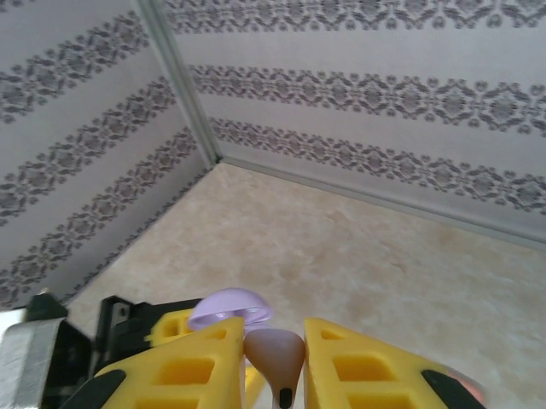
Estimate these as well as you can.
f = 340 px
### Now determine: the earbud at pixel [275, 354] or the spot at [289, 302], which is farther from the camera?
I think the spot at [289, 302].

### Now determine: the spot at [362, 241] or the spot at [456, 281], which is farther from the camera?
I think the spot at [362, 241].

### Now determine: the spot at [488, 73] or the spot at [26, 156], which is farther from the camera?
I think the spot at [26, 156].

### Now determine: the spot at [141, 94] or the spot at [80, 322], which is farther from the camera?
I think the spot at [141, 94].

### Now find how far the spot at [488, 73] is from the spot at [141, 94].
638 mm or so.

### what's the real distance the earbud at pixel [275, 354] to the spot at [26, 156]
It comes to 673 mm.

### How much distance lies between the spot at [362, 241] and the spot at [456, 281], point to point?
Estimated: 158 mm.

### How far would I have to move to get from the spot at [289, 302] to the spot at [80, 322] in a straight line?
Looks like 389 mm.

